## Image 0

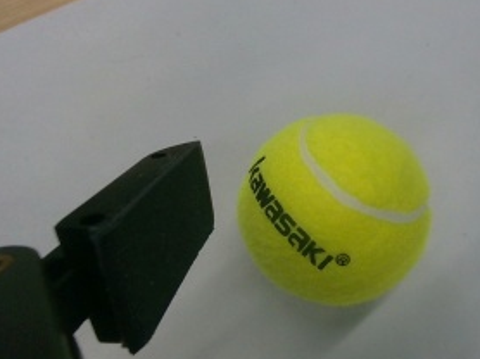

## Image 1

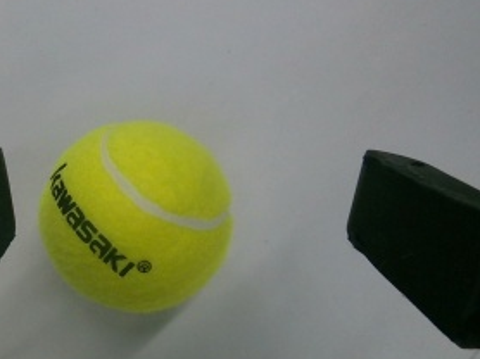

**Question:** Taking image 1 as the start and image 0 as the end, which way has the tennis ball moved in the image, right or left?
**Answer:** right

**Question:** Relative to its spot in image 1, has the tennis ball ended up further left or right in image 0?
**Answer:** right

